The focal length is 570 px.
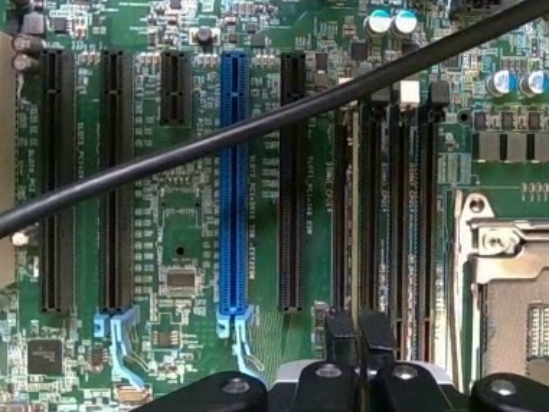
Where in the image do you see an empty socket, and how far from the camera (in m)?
(546, 309), 0.206 m

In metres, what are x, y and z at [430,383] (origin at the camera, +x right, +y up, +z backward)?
(0.028, -0.032, -0.104)

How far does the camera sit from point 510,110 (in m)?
0.202

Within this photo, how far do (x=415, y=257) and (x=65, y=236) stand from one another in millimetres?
124

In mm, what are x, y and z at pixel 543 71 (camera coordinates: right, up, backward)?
(100, 50, -200)

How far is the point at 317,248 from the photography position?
0.677 feet

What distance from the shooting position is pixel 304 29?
0.657ft

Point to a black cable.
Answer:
(287,120)

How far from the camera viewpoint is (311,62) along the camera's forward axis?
201 millimetres

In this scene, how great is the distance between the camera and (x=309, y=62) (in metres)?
0.201

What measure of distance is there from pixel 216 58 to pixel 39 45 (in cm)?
6.1

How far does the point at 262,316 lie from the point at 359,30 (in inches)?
4.29

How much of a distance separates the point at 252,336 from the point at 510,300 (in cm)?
9.5

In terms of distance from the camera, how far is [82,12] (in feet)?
0.658

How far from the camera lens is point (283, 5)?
200mm

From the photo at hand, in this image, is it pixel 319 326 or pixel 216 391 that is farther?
pixel 319 326

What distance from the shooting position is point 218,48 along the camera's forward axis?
0.660 feet

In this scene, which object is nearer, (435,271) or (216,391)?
(216,391)
